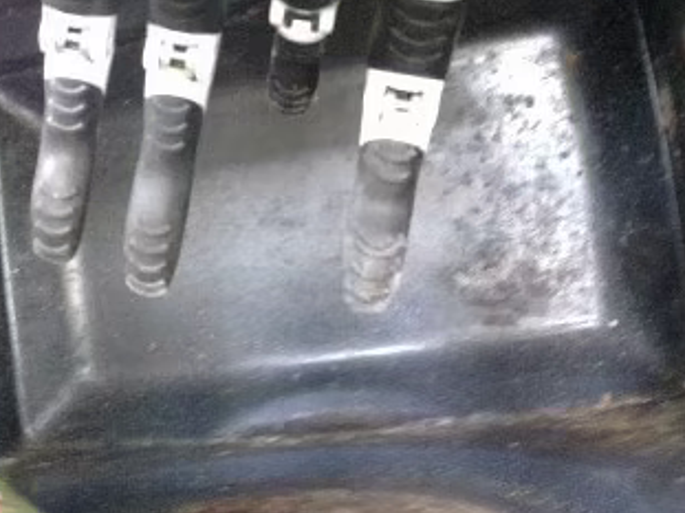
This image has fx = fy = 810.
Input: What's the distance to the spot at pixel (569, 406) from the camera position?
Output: 0.308 m
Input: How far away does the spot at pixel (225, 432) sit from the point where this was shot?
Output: 0.337 m
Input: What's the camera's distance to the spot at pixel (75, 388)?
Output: 0.358 m
